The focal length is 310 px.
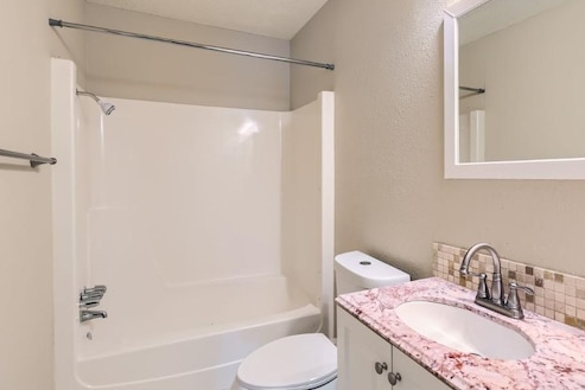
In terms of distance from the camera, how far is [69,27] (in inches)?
64.4

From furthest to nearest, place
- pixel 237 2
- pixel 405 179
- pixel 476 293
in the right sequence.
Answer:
1. pixel 237 2
2. pixel 405 179
3. pixel 476 293

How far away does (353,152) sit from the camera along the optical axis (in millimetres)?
1793

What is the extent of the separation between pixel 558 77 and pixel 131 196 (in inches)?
97.0

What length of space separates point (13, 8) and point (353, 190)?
1624 mm

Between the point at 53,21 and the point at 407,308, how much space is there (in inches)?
75.6

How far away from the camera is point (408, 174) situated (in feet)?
4.51

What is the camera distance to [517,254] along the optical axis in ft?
3.12

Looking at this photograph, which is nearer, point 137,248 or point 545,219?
point 545,219

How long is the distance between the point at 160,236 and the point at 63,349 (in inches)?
36.1

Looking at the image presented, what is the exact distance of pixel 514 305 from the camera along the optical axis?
88 cm

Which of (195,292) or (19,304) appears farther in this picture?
(195,292)

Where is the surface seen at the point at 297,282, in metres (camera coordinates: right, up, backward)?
(0.05, -0.69, -2.49)

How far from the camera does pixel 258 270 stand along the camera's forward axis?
8.72 feet

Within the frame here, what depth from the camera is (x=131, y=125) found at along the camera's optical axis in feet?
7.51

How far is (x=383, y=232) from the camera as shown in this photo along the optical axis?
1.56 meters

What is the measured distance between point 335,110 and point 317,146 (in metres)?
0.26

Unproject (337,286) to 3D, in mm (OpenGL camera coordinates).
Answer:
(238, -465, -1596)

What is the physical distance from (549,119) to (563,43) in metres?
0.22

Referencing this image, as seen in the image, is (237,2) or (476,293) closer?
(476,293)

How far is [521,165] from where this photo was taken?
2.97 feet

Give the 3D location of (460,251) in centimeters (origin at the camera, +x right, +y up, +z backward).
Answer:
(64, -21, -113)

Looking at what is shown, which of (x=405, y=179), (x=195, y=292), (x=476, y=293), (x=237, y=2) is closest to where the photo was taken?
(x=476, y=293)
